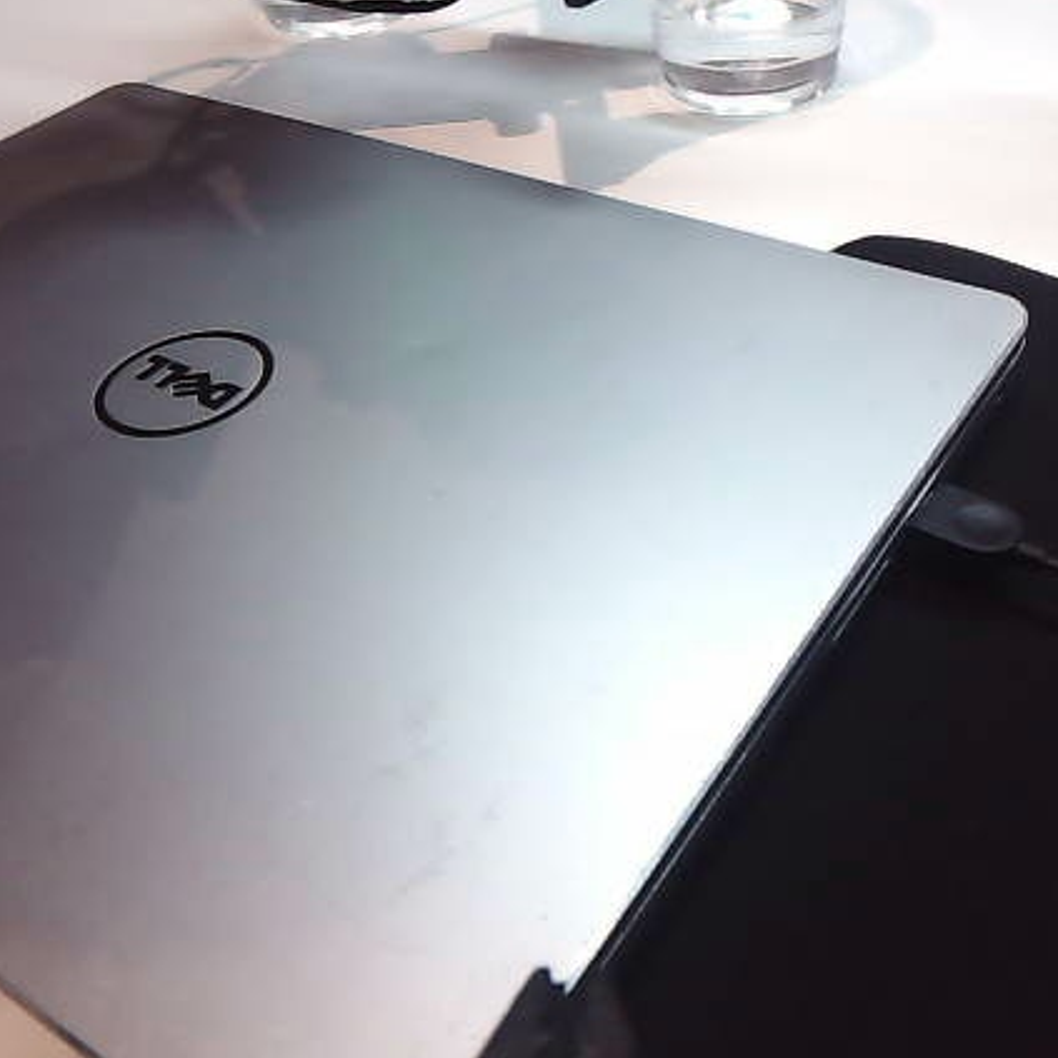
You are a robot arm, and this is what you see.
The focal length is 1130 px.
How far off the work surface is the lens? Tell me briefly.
The camera is at 172mm.
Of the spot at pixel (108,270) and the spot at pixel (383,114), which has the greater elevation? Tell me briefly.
It's the spot at pixel (108,270).
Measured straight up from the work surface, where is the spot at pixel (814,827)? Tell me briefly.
Its height is 0mm.
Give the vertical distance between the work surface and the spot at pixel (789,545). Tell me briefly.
Its height is 22mm.
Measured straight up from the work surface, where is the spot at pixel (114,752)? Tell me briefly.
It's 22mm up.
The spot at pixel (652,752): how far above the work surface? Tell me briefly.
It's 22mm up.
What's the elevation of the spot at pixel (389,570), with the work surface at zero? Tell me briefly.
Its height is 22mm.
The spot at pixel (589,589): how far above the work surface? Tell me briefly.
Its height is 22mm.
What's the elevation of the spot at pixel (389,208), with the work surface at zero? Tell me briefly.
Its height is 23mm.
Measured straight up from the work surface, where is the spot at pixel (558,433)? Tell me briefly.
Its height is 23mm.
